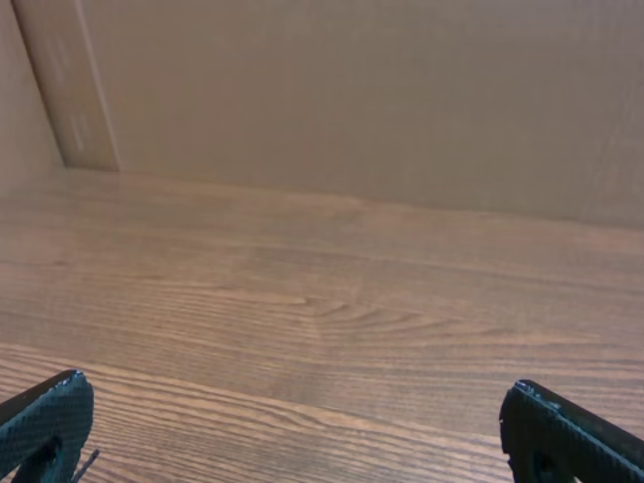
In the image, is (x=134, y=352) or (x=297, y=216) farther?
(x=297, y=216)

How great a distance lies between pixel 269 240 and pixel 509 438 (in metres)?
0.425

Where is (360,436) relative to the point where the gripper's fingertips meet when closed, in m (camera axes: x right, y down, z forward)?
(0.030, 0.092, 0.187)

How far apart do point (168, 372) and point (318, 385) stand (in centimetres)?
11.3

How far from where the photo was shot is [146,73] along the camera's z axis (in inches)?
22.77

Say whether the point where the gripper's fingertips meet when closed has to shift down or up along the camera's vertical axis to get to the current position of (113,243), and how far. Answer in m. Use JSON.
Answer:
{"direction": "up", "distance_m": 0.032}

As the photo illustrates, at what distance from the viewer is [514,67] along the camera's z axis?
0.503 meters

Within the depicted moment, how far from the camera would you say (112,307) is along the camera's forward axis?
0.385m

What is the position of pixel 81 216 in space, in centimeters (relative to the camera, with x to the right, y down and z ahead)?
(-30.8, -3.2, 54.0)

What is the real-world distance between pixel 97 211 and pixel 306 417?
1.377 feet

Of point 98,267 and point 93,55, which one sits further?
point 93,55

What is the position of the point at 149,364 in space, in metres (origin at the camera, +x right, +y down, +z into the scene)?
(-0.132, 0.094, 0.327)

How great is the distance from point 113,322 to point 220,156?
0.325 metres

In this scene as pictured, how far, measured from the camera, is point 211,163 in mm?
634

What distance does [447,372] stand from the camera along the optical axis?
33.6 cm

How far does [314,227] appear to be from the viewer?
537 millimetres

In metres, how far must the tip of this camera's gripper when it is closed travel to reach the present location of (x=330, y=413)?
0.218

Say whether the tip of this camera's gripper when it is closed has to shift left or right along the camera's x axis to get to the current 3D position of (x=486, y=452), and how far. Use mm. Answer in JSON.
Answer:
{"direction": "right", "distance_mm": 109}

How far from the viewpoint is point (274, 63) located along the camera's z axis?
544 mm

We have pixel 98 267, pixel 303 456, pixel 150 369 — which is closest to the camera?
pixel 303 456

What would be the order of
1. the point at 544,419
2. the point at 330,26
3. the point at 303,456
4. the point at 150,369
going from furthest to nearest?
the point at 330,26 > the point at 150,369 > the point at 303,456 > the point at 544,419

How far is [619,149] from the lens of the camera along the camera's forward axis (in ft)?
1.746

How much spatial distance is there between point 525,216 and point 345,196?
0.240 meters

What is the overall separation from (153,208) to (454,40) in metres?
0.422

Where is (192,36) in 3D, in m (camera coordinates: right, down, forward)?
(-0.164, -0.259, 0.542)

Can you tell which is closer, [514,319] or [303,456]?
[303,456]

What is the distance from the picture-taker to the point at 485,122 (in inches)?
21.27
